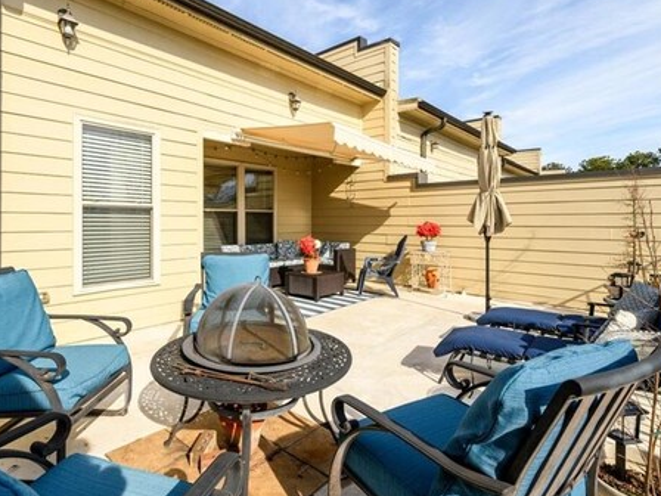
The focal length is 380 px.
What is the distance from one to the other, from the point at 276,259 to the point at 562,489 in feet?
20.8

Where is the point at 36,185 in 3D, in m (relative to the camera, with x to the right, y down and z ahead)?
(-3.12, -0.66, 3.69)

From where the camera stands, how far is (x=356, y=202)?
829 centimetres

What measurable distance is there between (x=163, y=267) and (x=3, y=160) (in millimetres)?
2086

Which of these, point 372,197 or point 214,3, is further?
point 372,197

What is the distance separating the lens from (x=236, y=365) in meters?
2.04

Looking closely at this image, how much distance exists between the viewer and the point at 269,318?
7.36ft

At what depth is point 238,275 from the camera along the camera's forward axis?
393 cm

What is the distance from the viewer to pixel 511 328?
423cm

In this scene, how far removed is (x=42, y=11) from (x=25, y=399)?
395 cm

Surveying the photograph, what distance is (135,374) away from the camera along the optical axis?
3.53 metres

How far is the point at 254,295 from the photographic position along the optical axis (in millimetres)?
2279

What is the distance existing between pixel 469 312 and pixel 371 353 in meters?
2.42

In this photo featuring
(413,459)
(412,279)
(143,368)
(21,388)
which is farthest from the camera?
(412,279)

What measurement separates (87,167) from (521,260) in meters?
6.57

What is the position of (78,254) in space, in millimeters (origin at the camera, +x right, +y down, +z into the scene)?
(-2860, 73, 4049)

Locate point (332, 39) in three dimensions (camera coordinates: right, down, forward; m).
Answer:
(0.03, -5.28, 9.20)

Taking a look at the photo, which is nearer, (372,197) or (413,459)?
(413,459)

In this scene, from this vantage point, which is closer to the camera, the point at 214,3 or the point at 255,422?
the point at 255,422

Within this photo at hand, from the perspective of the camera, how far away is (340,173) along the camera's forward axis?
27.5 feet

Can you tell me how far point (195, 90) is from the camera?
16.7ft

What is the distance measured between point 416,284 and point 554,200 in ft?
9.19

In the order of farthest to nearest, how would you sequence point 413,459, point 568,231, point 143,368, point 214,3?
point 568,231, point 214,3, point 143,368, point 413,459
